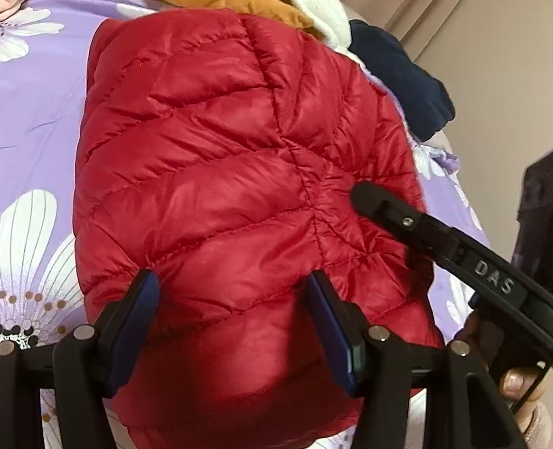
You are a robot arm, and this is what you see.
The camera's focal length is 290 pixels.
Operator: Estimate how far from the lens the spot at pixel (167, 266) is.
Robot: 10.5 centimeters.
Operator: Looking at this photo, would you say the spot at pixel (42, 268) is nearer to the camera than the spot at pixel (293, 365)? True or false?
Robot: False.
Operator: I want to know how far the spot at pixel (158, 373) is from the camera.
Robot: 9.8 centimeters.
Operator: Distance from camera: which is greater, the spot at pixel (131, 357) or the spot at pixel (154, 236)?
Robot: The spot at pixel (154, 236).
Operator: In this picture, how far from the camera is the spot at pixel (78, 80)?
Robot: 24.6 centimeters.
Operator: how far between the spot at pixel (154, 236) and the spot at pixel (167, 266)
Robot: 1.3 centimeters.
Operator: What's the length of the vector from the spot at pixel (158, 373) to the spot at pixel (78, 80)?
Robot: 32.1 centimeters.
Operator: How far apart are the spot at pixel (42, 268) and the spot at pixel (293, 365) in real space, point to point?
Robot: 17.1 centimeters.
